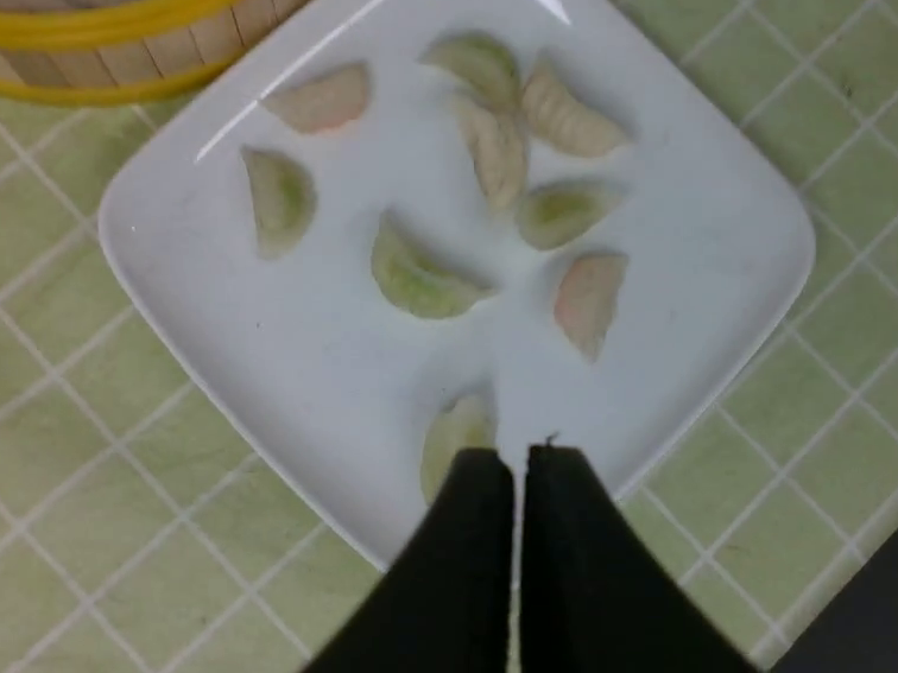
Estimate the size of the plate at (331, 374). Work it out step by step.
True size: about 23.9 cm
Edge pixels: (262, 42), (657, 458)
Size in the image = sqrt((657 - 262)^2 + (458 - 42)^2) = 574 px
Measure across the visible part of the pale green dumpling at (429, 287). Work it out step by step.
True size: about 4.6 cm
Edge pixels: (373, 247), (463, 312)
Size in the image = sqrt((463 - 373)^2 + (312 - 247)^2) = 111 px
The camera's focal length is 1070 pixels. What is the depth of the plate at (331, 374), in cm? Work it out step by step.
Depth = focal length * true size / size in the image = 1070 * 23.9 / 574 = 44.6 cm
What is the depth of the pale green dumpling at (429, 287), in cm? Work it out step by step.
Depth = focal length * true size / size in the image = 1070 * 4.6 / 111 = 44.3 cm
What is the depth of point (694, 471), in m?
0.452
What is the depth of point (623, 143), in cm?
46.9
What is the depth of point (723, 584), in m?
0.443
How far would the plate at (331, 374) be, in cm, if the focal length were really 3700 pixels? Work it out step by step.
Depth = focal length * true size / size in the image = 3700 * 23.9 / 574 = 154.1 cm
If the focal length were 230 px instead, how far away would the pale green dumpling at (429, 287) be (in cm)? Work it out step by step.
Depth = focal length * true size / size in the image = 230 * 4.6 / 111 = 9.5 cm
